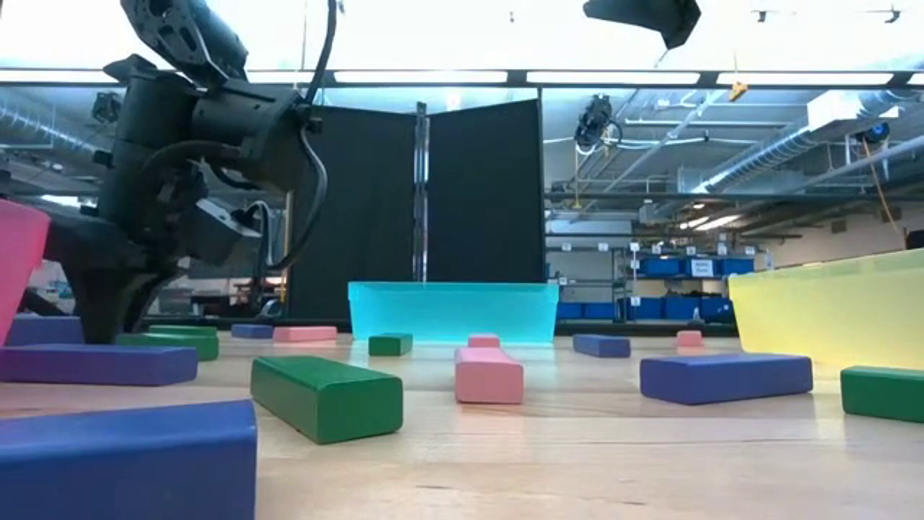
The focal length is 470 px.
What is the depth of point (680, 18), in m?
0.410
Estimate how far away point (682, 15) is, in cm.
40.7
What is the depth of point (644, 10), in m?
0.372
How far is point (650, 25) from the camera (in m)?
0.383
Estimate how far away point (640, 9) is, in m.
0.372
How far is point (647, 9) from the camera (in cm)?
37.2
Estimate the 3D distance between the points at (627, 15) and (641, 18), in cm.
1.3
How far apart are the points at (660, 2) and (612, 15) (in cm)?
3.9
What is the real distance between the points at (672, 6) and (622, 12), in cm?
4.0
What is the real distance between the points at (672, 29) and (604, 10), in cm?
6.3
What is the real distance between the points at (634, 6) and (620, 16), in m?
0.013
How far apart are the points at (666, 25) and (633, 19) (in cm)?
2.9
